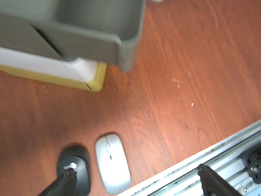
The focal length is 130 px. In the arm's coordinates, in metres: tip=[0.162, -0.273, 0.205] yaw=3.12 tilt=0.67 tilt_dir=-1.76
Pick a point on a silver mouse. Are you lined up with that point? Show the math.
Silver mouse: at (112, 164)
Where the gripper would land, going straight down: (127, 139)
Offset right in the picture ≈ -0.030 m
Offset up in the picture ≈ -0.043 m
Picture right, in the arm's axes = (cos(yaw), sin(yaw)) = (cos(3.12), sin(3.12)) = (-1.000, 0.022)
Picture up, in the arm's axes = (-sin(yaw), cos(yaw)) = (-0.022, -1.000)
Move = offset right * picture right + offset up * picture up = -0.030 * (-1.000, 0.022) + (-0.043) * (-0.022, -1.000) = (0.031, 0.042) m
Target = tip + move = (0.162, -0.273) + (0.031, 0.042) = (0.193, -0.231) m
Distance to move = sqrt(0.031^2 + 0.042^2) = 0.052 m
Lined up (within 0.02 m)? 0.052 >= 0.02, so no
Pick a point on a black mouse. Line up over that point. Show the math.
Black mouse: at (82, 158)
Where the gripper would land, going straight down: (127, 139)
Offset right in the picture ≈ -0.088 m
Offset up in the picture ≈ -0.030 m
Picture right, in the arm's axes = (cos(yaw), sin(yaw)) = (cos(3.12), sin(3.12)) = (-1.000, 0.022)
Picture up, in the arm's axes = (-sin(yaw), cos(yaw)) = (-0.022, -1.000)
Move = offset right * picture right + offset up * picture up = -0.088 * (-1.000, 0.022) + (-0.030) * (-0.022, -1.000) = (0.089, 0.028) m
Target = tip + move = (0.162, -0.273) + (0.089, 0.028) = (0.251, -0.245) m
Distance to move = sqrt(0.089^2 + 0.028^2) = 0.093 m
Lined up to begin with (within 0.02 m)? 0.093 >= 0.02, so no
